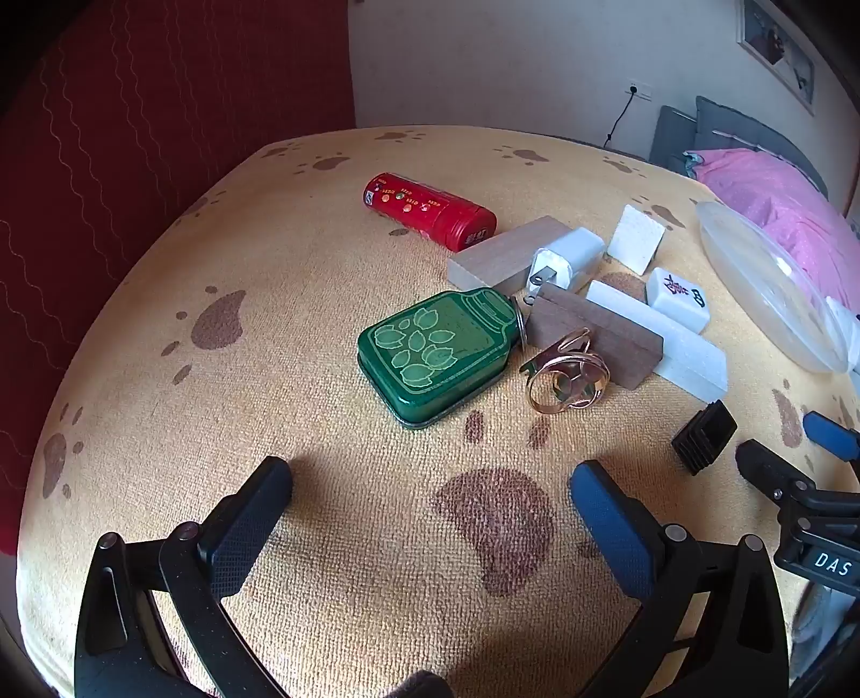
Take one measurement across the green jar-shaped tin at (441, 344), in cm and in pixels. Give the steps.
True span ≈ 4.2 cm
Edge pixels: (415, 304), (474, 395)
Apparent span = √((474 − 415)² + (395 − 304)²) = 108 px
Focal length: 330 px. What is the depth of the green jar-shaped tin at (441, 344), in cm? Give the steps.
Distance = focal length × true span ÷ apparent span = 330 × 4.2 ÷ 108 = 12.8 cm
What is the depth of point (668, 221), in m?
0.241
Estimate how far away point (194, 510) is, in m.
0.094
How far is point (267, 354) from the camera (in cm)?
13.9
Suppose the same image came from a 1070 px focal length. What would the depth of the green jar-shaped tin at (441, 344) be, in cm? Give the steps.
Distance = focal length × true span ÷ apparent span = 1070 × 4.2 ÷ 108 = 41.6 cm
